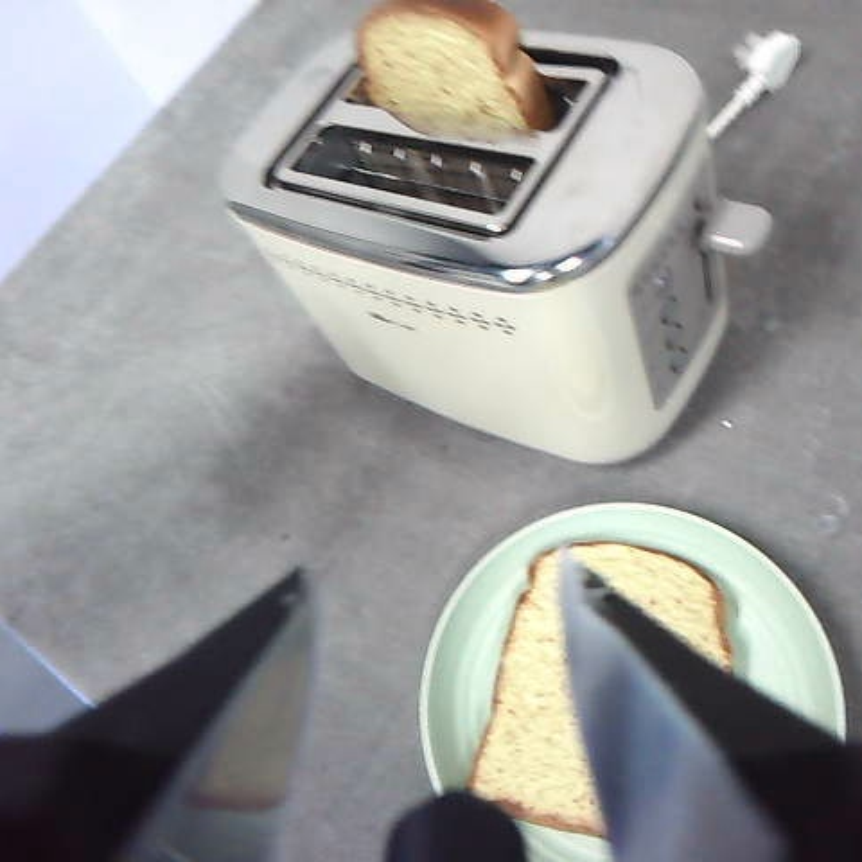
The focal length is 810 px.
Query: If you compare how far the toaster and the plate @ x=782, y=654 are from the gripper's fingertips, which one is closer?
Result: The toaster
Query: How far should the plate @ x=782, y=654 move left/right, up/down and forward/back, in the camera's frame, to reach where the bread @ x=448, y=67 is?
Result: 16.1 cm left / 29.1 cm up / 1.7 cm forward
